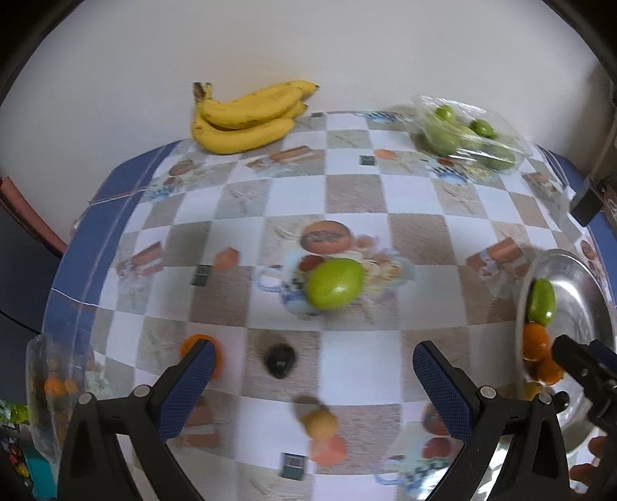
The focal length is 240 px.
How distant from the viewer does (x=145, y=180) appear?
34.0 cm

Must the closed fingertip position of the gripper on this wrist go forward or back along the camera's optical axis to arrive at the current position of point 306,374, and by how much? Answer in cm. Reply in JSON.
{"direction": "forward", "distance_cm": 4.5}

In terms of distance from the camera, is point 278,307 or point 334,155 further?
point 334,155

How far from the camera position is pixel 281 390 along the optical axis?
17.1cm

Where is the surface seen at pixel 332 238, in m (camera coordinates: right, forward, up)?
(0.019, 0.229, 0.032)

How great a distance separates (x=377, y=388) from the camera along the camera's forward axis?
0.16 metres

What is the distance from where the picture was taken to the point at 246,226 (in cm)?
24.8

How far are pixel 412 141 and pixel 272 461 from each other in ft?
1.39

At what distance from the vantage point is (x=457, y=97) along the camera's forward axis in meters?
0.28

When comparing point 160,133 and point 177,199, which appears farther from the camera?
point 160,133

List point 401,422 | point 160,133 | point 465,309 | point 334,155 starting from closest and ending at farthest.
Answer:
point 401,422 < point 465,309 < point 334,155 < point 160,133

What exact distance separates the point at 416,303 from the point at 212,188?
28.3 centimetres

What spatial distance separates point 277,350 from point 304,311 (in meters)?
0.04

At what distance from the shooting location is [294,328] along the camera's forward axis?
0.636ft

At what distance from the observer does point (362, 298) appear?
0.653ft

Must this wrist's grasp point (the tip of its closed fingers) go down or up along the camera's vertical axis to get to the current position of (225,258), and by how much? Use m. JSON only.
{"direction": "up", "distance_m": 0.049}

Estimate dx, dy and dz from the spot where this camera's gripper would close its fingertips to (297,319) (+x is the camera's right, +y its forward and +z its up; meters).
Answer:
(-0.013, 0.067, -0.006)

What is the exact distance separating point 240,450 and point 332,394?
0.305ft

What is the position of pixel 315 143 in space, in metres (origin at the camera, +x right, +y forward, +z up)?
(0.004, 0.307, 0.185)

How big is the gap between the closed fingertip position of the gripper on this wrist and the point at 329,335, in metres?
0.06

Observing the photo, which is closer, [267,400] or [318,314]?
[267,400]

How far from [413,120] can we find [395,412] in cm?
42.6

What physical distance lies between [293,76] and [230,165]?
194 mm

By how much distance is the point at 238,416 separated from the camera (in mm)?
163

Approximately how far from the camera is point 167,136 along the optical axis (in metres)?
0.38

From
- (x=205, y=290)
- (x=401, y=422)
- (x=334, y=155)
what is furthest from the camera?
(x=334, y=155)

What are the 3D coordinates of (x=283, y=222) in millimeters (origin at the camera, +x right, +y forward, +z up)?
(-31, 244, 52)
